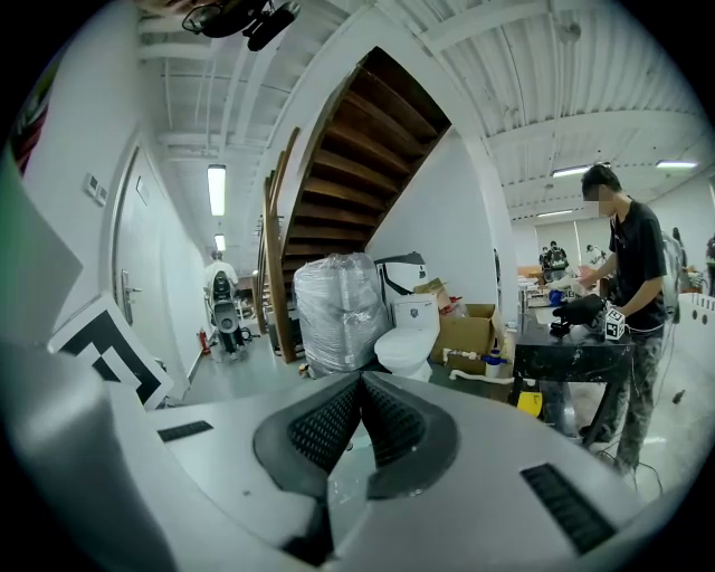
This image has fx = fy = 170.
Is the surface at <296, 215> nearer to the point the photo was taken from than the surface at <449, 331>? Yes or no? No.
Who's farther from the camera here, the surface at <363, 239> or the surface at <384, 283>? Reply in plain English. Farther: the surface at <363, 239>
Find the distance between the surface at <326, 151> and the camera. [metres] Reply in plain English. Around 1.37 m.
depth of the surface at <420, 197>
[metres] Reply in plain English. Roughly 1.99 m from the viewpoint.
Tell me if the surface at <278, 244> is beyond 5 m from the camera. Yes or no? No.
